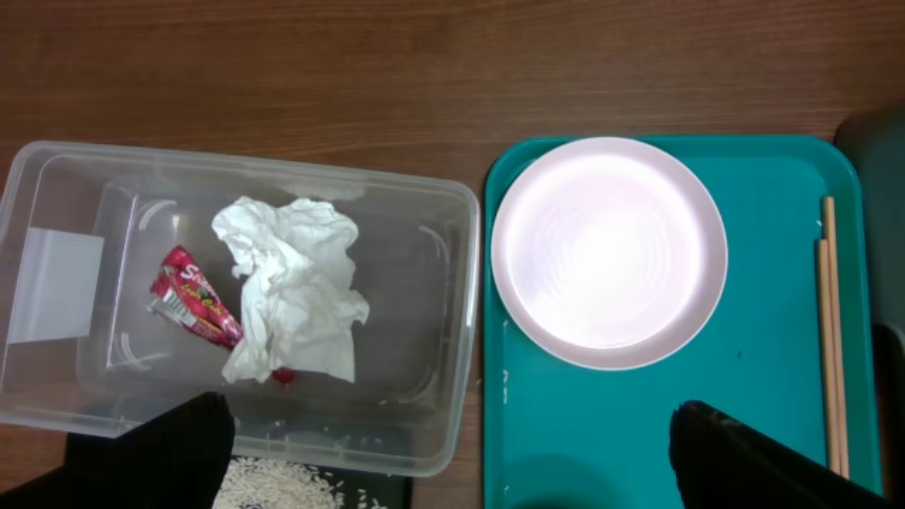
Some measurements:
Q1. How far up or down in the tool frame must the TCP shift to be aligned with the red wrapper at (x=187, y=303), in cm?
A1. down by 12

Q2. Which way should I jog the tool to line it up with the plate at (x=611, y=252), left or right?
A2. right

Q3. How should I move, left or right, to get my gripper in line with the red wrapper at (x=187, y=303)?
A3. left

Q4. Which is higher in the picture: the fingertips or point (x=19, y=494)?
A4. the fingertips

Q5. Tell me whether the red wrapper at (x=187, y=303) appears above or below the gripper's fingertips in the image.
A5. above

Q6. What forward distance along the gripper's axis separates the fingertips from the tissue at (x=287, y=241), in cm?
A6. 25

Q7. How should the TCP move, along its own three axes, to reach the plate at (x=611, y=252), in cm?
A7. right by 13, then down by 9, then forward by 28

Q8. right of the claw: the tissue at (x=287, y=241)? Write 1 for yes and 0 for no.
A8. 0

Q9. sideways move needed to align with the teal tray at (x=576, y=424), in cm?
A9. right by 10

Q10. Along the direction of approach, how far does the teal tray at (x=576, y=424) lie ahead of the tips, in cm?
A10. 20

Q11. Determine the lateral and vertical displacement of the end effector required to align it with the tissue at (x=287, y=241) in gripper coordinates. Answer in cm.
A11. left by 13, then down by 7

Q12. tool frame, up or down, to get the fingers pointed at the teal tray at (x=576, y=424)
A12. down

